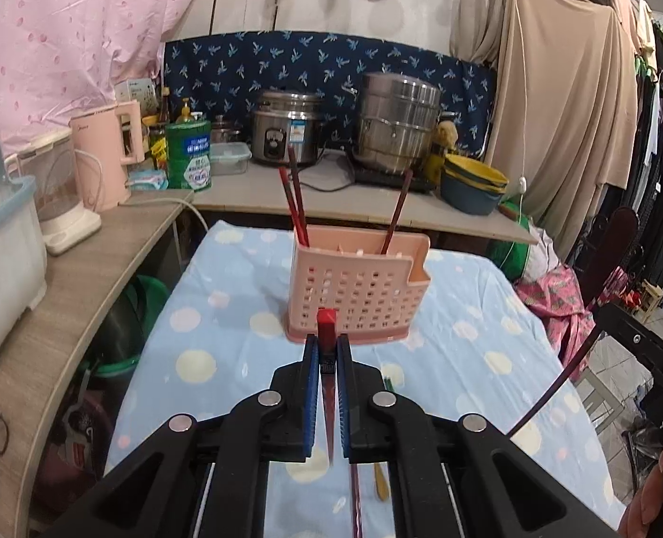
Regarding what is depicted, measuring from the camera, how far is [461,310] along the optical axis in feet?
1.620

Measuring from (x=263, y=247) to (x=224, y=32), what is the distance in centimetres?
108.2

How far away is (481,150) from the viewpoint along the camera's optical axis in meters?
1.055

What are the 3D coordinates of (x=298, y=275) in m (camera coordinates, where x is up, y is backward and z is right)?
(-0.007, -0.329, -0.037)

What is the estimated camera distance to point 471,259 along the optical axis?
2.174 ft

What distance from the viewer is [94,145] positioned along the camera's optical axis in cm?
42.9

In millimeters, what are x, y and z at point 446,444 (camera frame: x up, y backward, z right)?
(-45, -61, 30)

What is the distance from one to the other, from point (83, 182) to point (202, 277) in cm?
39.7

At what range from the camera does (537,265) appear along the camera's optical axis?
89.9 centimetres

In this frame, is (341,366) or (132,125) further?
(132,125)

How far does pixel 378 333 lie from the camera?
403 mm

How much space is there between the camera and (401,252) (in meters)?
0.405

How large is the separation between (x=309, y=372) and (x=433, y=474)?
2.15 inches

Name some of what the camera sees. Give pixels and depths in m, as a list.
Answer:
- pink holder (355, 286): 0.343 m
- red chopstick (327, 326): 0.111 m

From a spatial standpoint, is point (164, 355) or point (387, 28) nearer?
point (164, 355)

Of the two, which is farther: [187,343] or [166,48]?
[166,48]

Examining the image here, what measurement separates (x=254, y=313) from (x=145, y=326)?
438mm

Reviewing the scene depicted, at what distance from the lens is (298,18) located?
0.883 meters
